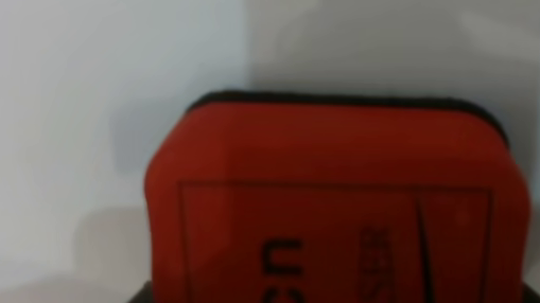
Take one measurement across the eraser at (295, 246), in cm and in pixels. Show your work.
Real span ≈ 5.4 cm
Edge pixels: (151, 246), (524, 246)
Span in pixels = 524 − 151 = 373 px
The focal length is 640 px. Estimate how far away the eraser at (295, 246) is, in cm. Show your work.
Distance from the camera = focal length × real span ÷ span in pixels = 640 × 5.4 ÷ 373 = 9.3 cm
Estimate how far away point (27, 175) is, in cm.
11.3
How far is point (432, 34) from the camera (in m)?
0.101
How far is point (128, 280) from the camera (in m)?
0.124
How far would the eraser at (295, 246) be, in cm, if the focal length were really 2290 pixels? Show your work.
Distance from the camera = focal length × real span ÷ span in pixels = 2290 × 5.4 ÷ 373 = 33.2 cm
